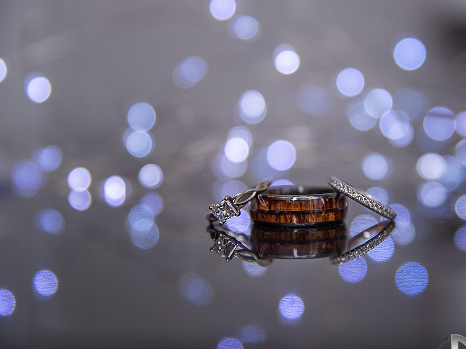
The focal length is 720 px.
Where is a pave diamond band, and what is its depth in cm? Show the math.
Position in the image: (362, 198)
Edge pixels: (330, 180), (395, 216)
Apparent size = √((395 - 330)² + (216 - 180)²) = 74 px
Real size ≈ 1.8 cm
Distance = focal length · real size / apparent size = 720 · 1.8 / 74 = 17.5 cm
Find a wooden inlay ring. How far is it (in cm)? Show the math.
Position in the image: (298, 206)
Edge pixels: (249, 206), (347, 205)
Apparent size = √((347 - 249)² + (206 - 205)²) = 98 px
Real size ≈ 2.3 cm
Distance = focal length · real size / apparent size = 720 · 2.3 / 98 = 16.9 cm
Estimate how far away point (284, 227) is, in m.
0.170
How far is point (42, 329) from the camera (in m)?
0.112
